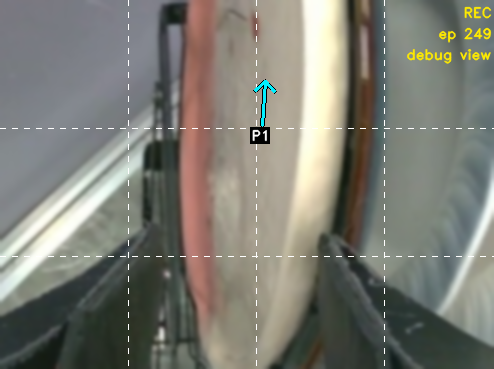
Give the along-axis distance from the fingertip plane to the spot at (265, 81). 59 mm.
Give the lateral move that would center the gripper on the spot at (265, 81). 6 mm right.
